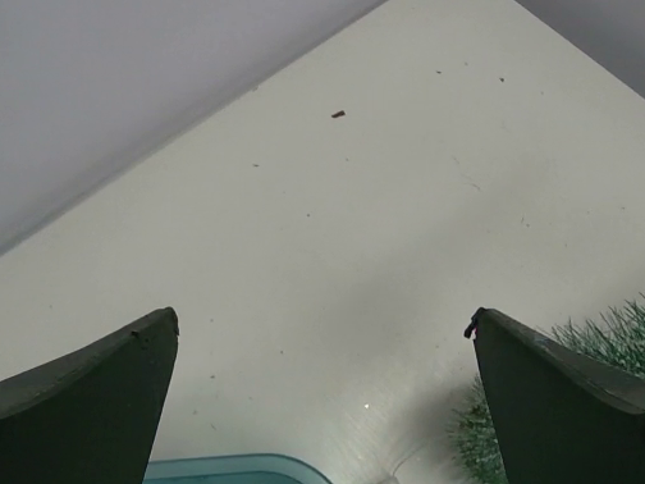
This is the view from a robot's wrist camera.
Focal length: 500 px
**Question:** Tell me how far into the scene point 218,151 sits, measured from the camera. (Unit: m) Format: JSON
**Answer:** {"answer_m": 0.612}

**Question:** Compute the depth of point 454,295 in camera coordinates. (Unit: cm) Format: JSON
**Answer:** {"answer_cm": 55.7}

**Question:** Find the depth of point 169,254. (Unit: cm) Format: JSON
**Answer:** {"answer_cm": 55.5}

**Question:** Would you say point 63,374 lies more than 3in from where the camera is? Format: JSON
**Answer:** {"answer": true}

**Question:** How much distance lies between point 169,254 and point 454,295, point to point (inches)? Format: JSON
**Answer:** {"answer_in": 12.6}

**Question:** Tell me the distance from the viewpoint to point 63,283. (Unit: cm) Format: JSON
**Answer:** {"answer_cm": 53.4}

